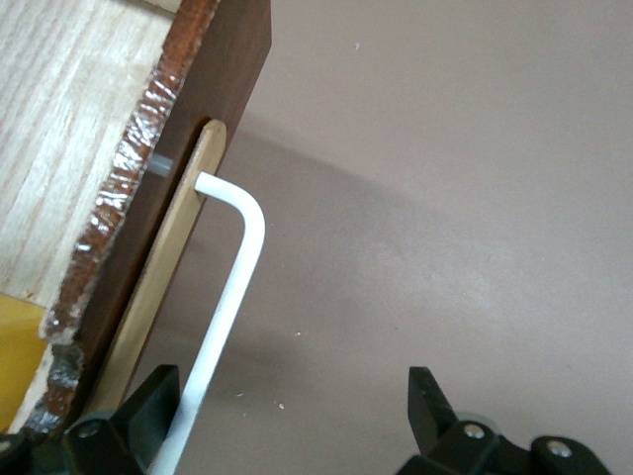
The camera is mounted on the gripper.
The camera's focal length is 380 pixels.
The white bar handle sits 9 cm from the gripper's fingertips.
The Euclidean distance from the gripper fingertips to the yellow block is 11 cm.
